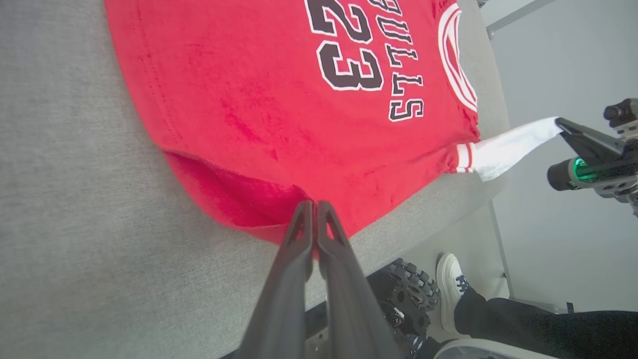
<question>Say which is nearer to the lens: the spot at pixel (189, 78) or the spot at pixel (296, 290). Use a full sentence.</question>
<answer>Of the spot at pixel (189, 78) and the spot at pixel (296, 290), the one in front from the camera's view is the spot at pixel (296, 290).</answer>
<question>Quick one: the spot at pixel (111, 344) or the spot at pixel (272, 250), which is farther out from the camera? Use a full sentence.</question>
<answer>Measured from the camera, the farther of the spot at pixel (272, 250) and the spot at pixel (111, 344) is the spot at pixel (272, 250).</answer>
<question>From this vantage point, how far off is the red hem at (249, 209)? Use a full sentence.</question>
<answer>The red hem at (249, 209) sits 15 cm from the camera.</answer>
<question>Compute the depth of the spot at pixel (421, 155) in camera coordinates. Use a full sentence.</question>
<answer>Seen from the camera, the spot at pixel (421, 155) lies at a depth of 27 cm.</answer>
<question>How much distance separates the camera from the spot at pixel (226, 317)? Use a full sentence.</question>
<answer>The z-distance from the camera to the spot at pixel (226, 317) is 16 cm.</answer>
